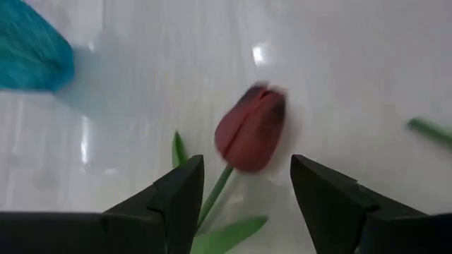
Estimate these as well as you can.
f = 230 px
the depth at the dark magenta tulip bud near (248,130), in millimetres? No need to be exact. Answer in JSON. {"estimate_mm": 112}
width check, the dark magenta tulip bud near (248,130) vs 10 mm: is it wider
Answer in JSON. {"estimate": true}
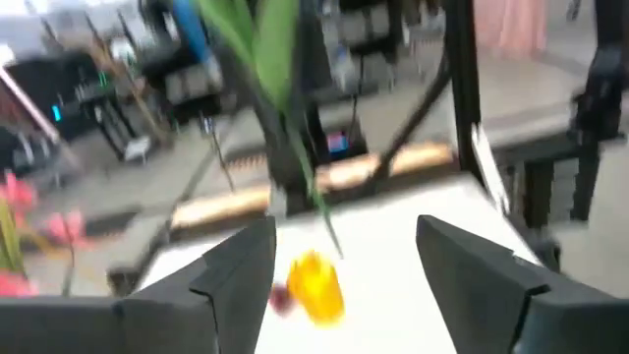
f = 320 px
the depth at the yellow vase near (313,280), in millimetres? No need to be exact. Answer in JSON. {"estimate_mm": 435}
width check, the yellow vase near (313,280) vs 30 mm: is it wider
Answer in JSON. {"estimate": true}
